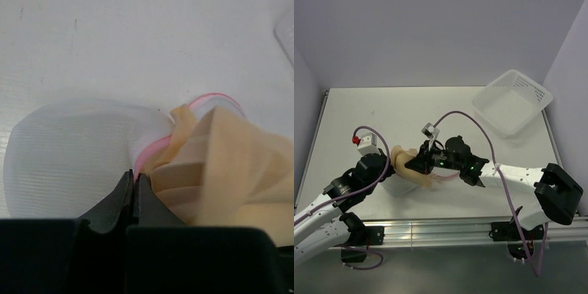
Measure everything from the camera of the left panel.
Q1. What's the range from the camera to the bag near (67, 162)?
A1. I'd say 11.3 inches.

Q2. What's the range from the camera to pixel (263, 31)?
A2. I'd say 18.9 inches.

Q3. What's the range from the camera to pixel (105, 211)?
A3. I'd say 3.4 inches.

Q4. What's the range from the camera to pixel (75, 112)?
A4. I'd say 11.9 inches.

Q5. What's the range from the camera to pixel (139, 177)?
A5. I'd say 5.2 inches.

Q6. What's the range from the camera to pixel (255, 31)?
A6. I'd say 18.5 inches.

